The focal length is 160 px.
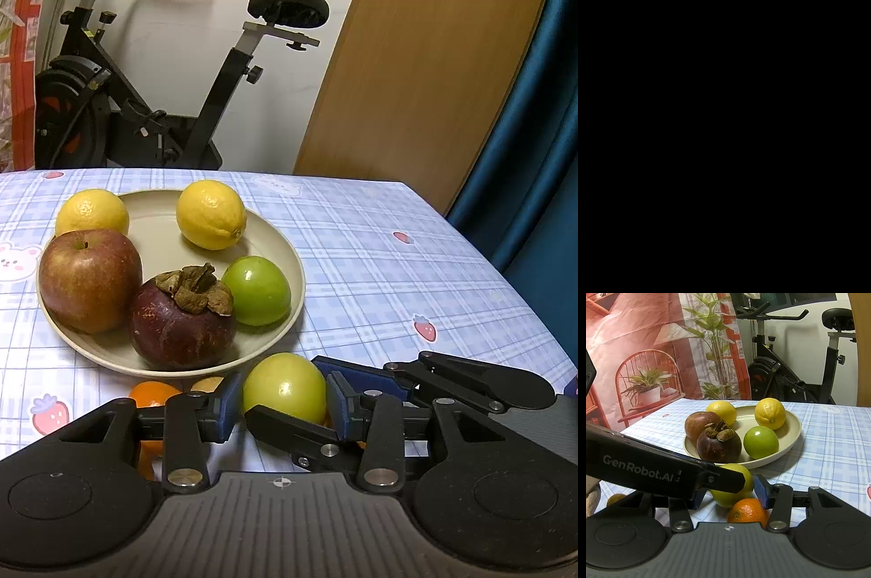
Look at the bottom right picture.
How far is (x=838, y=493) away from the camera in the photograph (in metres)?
0.138

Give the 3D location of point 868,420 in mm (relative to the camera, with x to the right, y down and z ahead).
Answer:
(284, -31, 241)

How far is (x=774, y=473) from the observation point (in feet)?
0.641

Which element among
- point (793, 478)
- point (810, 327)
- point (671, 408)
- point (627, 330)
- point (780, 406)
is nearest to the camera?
point (793, 478)

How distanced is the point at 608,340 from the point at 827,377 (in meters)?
1.254

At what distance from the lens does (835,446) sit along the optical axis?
0.675ft

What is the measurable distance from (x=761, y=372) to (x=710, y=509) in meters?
1.152

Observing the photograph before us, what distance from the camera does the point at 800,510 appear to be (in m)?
0.137

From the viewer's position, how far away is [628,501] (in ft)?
0.219

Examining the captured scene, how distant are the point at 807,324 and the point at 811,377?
1.395ft

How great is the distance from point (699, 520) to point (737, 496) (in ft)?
0.202

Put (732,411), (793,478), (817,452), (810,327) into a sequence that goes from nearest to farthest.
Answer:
(793,478), (817,452), (732,411), (810,327)

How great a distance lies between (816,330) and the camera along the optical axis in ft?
2.836

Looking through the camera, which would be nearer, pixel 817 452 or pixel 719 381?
pixel 817 452

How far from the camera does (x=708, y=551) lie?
4.2cm

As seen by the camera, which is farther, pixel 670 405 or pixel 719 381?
pixel 719 381

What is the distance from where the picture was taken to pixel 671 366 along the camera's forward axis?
884mm

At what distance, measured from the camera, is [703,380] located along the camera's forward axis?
1.021 metres

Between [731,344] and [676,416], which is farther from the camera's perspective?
[731,344]

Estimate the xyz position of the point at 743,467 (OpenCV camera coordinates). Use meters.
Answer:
(0.013, 0.028, 0.139)

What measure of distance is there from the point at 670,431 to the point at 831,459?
0.341m

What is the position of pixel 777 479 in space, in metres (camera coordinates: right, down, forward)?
(0.058, 0.053, 0.184)

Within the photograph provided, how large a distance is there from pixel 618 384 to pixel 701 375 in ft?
1.753
